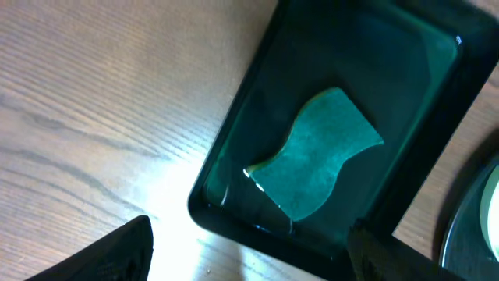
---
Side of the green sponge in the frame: right.
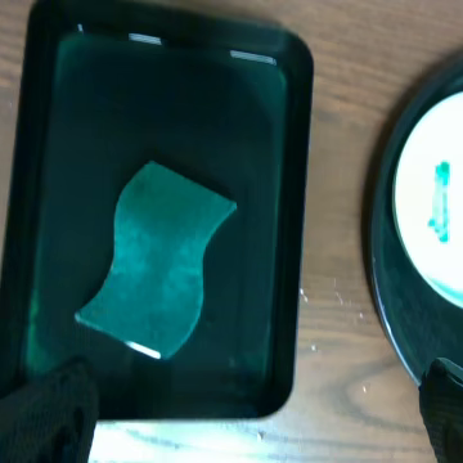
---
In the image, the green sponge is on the left.
